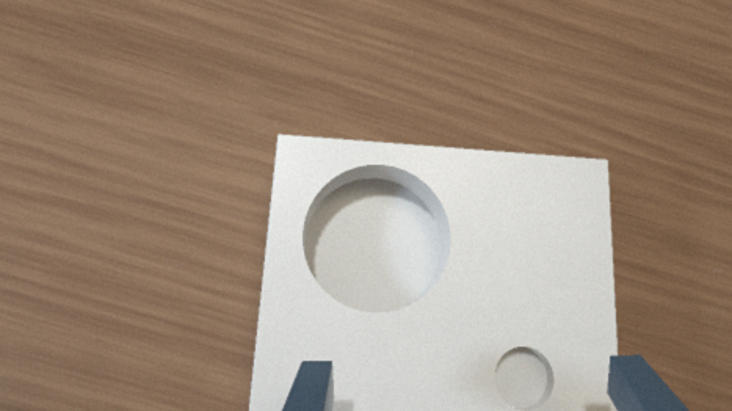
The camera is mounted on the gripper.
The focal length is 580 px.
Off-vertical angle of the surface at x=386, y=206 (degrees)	90
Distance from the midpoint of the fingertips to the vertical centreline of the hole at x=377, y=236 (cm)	4.9
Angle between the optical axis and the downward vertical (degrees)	12
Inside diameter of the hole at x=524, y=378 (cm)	2.0
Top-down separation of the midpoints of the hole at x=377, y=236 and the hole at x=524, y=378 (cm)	6.9
